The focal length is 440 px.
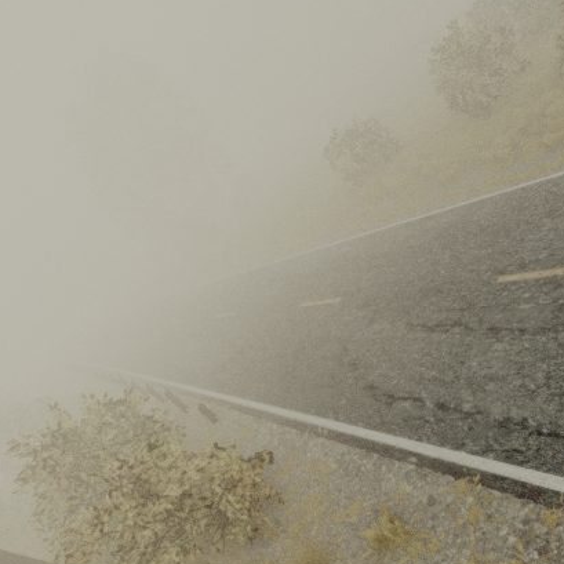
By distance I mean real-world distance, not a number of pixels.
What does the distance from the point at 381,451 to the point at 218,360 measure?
383 inches

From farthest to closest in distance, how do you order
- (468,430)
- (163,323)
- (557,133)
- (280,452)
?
(163,323)
(557,133)
(280,452)
(468,430)

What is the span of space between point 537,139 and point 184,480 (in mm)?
12501

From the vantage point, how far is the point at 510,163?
11998 millimetres

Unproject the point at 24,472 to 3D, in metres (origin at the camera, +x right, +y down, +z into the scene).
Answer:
(-5.15, 3.84, 9.68)

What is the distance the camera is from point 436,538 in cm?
576

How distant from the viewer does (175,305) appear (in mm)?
30585

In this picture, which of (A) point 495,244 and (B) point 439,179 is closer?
(A) point 495,244

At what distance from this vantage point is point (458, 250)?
10.1 meters

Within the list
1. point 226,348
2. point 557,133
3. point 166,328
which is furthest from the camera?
point 166,328

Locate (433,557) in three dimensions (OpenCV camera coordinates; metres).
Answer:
(1.98, 3.56, 5.61)

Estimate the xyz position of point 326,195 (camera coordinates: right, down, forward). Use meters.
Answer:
(2.56, -4.88, 24.39)

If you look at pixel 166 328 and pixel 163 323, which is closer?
pixel 166 328

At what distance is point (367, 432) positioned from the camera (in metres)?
8.00

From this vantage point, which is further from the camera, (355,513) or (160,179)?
(160,179)

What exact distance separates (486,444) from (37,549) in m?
14.7

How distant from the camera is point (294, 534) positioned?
7.65 metres

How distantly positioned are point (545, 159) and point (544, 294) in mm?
5719

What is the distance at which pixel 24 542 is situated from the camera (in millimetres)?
16668
